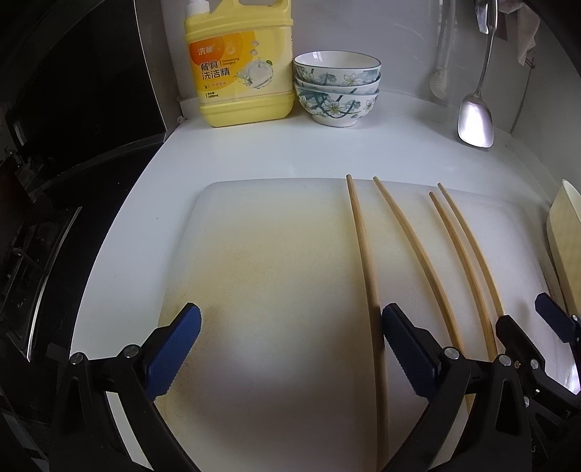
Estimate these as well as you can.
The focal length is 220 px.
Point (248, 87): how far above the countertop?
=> 59 millimeters.
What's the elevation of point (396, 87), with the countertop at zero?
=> 49 millimeters.
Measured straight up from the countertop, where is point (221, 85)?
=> 69 millimeters.
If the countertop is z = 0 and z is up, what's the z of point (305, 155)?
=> 0 millimeters.
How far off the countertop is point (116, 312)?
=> 0 millimeters.
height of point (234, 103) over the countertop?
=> 39 millimeters.
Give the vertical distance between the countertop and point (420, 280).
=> 15 millimeters.
